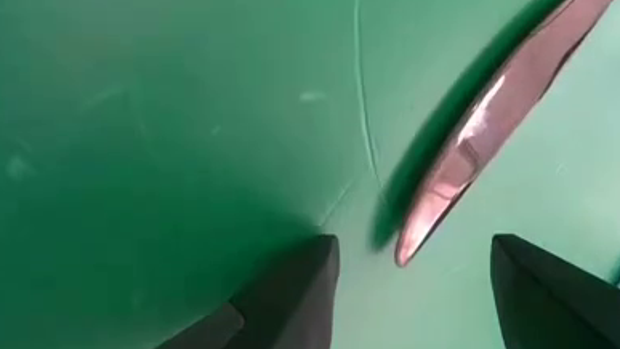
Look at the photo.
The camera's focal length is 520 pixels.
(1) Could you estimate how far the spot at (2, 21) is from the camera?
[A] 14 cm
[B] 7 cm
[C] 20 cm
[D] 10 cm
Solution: B
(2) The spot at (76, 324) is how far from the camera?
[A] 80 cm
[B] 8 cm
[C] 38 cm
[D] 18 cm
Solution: B
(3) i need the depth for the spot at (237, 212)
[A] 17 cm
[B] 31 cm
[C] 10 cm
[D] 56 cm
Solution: C
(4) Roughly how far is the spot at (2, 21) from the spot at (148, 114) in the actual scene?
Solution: 2 cm
